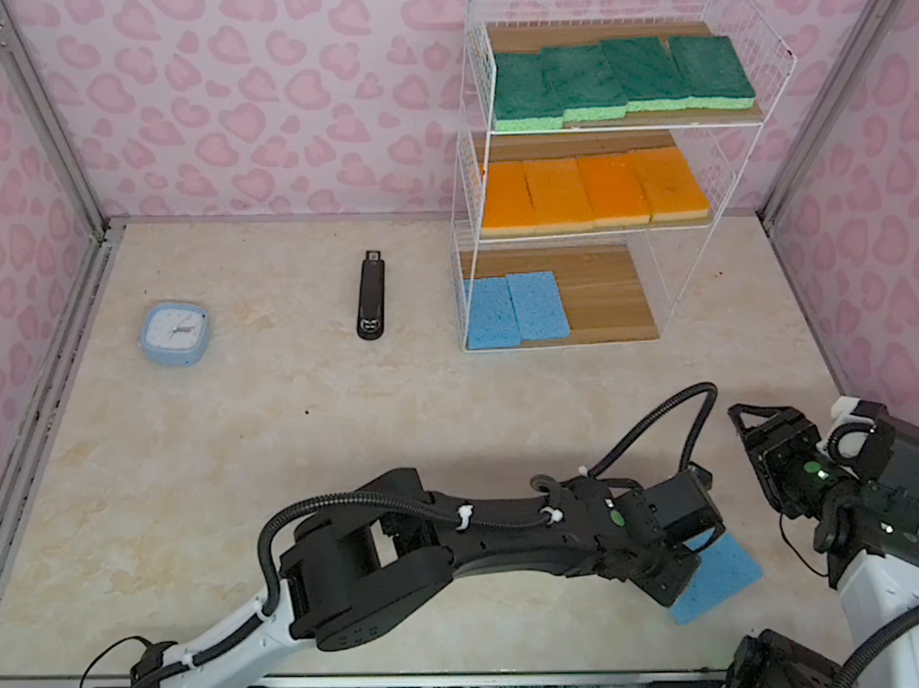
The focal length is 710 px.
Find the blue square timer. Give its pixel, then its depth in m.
(174, 335), 1.038 m
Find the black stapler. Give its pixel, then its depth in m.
(372, 272), 1.139 m
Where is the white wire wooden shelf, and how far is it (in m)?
(610, 118), 0.741 m
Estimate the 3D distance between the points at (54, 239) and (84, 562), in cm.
52.3
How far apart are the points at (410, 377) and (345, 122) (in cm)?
41.5
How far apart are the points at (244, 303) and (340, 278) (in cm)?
15.7
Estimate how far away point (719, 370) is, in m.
1.036
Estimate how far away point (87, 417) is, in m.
1.004
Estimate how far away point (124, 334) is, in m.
1.087
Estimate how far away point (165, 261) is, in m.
1.190
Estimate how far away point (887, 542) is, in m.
0.581
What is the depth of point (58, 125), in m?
1.097
